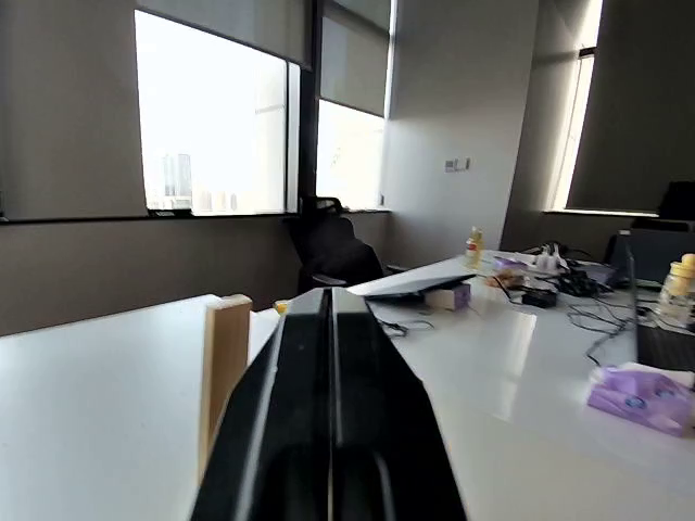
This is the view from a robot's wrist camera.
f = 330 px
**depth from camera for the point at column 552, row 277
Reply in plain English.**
The point at column 552, row 277 sits about 50.5 inches away.

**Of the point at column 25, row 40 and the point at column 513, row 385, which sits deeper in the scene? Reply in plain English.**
The point at column 25, row 40 is more distant.

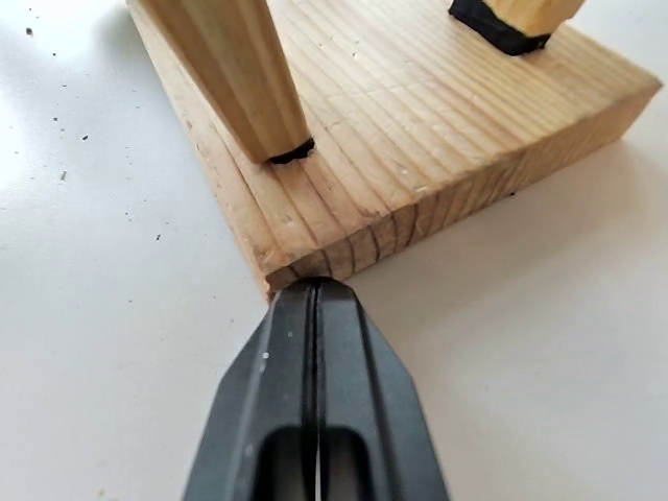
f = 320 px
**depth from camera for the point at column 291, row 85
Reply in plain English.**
The point at column 291, row 85 sits about 3.5 inches away.

